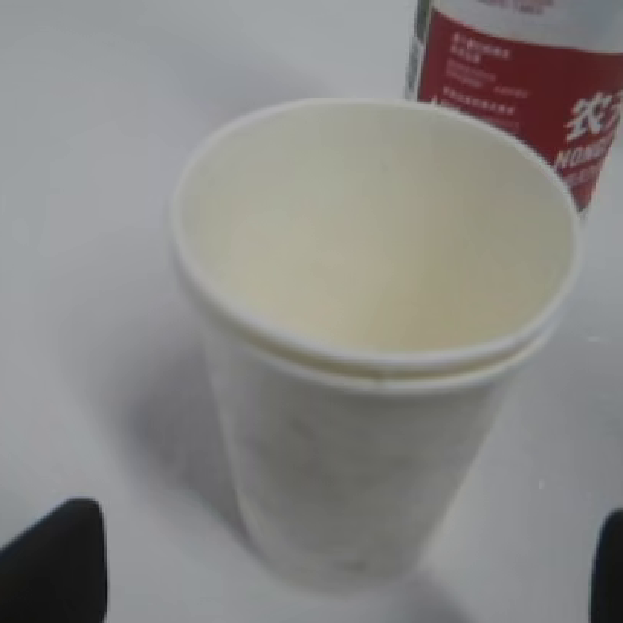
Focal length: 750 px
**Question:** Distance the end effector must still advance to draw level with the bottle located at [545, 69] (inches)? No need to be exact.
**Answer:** The approach-axis offset between the TCP and the bottle located at [545, 69] is 3 in.

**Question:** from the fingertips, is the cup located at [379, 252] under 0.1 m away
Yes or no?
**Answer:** yes

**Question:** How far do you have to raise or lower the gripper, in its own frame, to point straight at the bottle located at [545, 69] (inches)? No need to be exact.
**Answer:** The up/down move of the end effector in its own frame that lines it up with the bottle located at [545, 69] is 3 in up.

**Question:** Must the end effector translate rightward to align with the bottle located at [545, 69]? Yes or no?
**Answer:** yes

